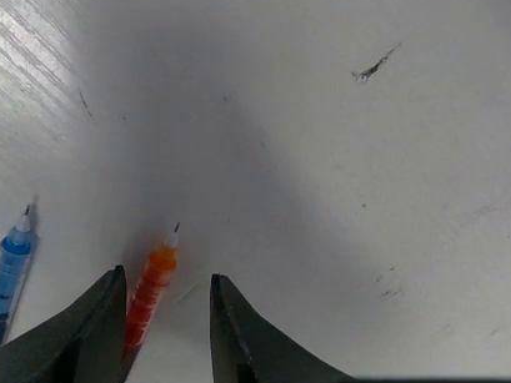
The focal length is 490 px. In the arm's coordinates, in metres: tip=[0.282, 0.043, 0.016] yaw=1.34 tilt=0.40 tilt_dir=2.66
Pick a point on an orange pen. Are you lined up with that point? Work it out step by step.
Orange pen: at (160, 265)
Going straight down, the gripper lands at: (168, 276)
Offset right in the image: about -0.002 m
Offset up in the image: about 0.005 m
Image right, in the arm's axes = (cos(yaw), sin(yaw)) = (cos(1.34), sin(1.34)) = (0.229, 0.973)
Image up, in the arm's axes = (-sin(yaw), cos(yaw)) = (-0.973, 0.229)
Move = offset right * image right + offset up * image up = -0.002 * (0.229, 0.973) + 0.005 * (-0.973, 0.229) = (-0.005, -0.001) m
Goal = tip + move = (0.282, 0.043) + (-0.005, -0.001) = (0.277, 0.042) m
Distance to move = sqrt((-0.005)^2 + (-0.001)^2) = 0.005 m
Lined up (within 0.02 m)? 0.005 < 0.02, so yes
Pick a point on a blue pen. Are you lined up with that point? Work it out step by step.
Blue pen: at (13, 258)
Going straight down, the gripper lands at: (168, 276)
Offset right in the image: about -0.046 m
Offset up in the image: about 0.009 m
Image right, in the arm's axes = (cos(yaw), sin(yaw)) = (cos(1.34), sin(1.34)) = (0.229, 0.973)
Image up, in the arm's axes = (-sin(yaw), cos(yaw)) = (-0.973, 0.229)
Move = offset right * image right + offset up * image up = -0.046 * (0.229, 0.973) + 0.009 * (-0.973, 0.229) = (-0.019, -0.043) m
Goal = tip + move = (0.282, 0.043) + (-0.019, -0.043) = (0.263, 0.000) m
Distance to move = sqrt((-0.019)^2 + (-0.043)^2) = 0.047 m
Lined up (within 0.02 m)? 0.047 >= 0.02, so no
